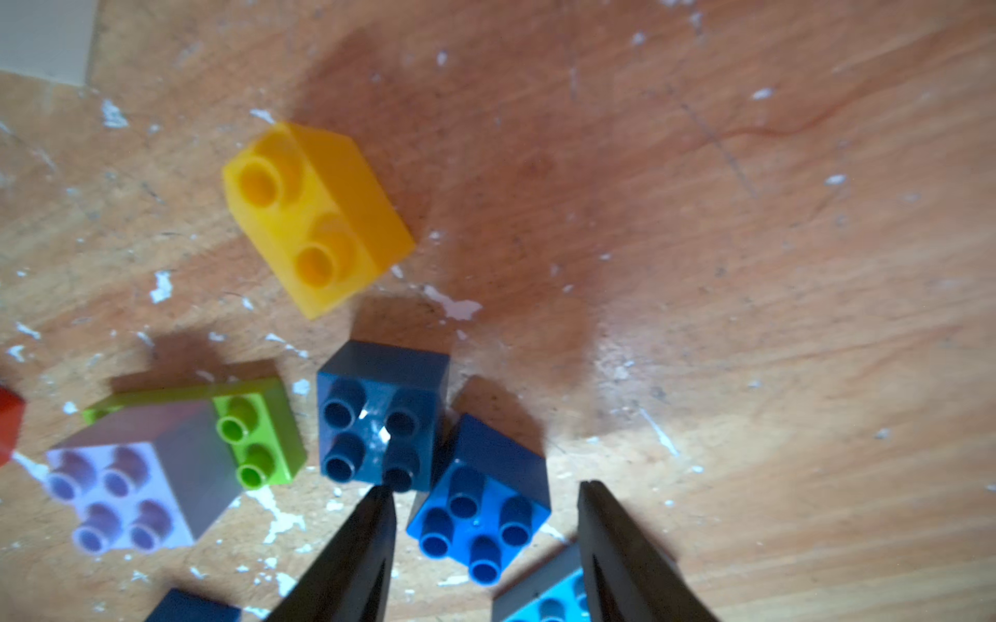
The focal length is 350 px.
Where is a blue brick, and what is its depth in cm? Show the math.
Pixel: (382, 385)
Opposite edges: (318, 407), (439, 425)
Size in pixels = sqrt((439 - 318)^2 + (425 - 407)^2) = 122 px
Real size: about 3.1 cm
Depth = focal length * real size / size in pixels = 350 * 3.1 / 122 = 8.9 cm
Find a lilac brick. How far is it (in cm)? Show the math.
Pixel: (143, 471)
Opposite edges: (116, 411), (168, 548)
Size in pixels = sqrt((168 - 116)^2 + (548 - 411)^2) = 147 px
Real size: about 4.0 cm
Depth = focal length * real size / size in pixels = 350 * 4.0 / 147 = 9.5 cm
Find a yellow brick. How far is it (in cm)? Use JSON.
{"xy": [309, 206], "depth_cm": 6.8}
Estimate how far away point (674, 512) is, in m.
0.118
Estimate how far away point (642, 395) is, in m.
0.106
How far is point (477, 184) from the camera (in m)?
0.091
